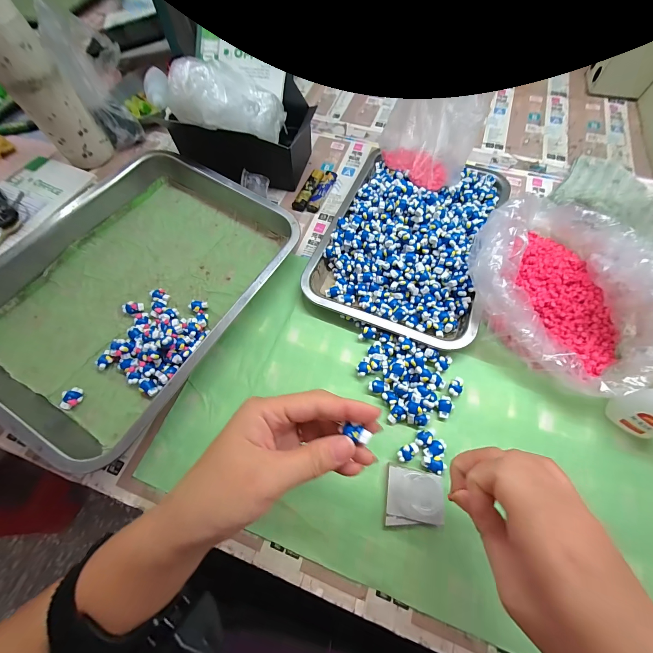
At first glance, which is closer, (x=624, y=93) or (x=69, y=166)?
(x=69, y=166)

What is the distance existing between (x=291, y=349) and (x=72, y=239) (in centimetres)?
32.0

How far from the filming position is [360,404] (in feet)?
0.63

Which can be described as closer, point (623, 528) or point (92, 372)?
point (623, 528)

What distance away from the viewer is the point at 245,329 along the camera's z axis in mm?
353

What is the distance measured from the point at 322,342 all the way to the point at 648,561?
0.34 m

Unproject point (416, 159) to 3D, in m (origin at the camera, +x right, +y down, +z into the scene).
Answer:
(0.121, -0.224, 0.389)

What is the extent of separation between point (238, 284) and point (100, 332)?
168mm

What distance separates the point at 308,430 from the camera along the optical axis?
0.21 m

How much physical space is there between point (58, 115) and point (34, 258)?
192 mm

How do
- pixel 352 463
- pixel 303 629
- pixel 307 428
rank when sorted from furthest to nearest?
pixel 303 629 > pixel 307 428 > pixel 352 463

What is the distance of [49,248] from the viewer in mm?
361

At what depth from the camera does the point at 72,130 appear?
0.40m

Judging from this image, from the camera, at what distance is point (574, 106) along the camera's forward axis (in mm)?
533

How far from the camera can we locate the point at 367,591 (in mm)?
241

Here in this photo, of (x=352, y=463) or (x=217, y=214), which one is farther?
(x=217, y=214)

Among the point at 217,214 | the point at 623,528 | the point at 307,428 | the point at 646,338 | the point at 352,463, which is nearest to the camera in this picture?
the point at 352,463

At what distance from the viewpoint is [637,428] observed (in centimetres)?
27.9

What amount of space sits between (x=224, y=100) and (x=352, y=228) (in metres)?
0.22

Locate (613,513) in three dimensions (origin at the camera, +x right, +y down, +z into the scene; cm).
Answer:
(25.7, 16.8, 26.2)

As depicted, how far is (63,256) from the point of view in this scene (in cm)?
37.1

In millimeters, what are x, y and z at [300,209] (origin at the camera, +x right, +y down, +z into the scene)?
(-38, -175, 433)

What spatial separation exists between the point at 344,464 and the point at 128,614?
0.482 feet
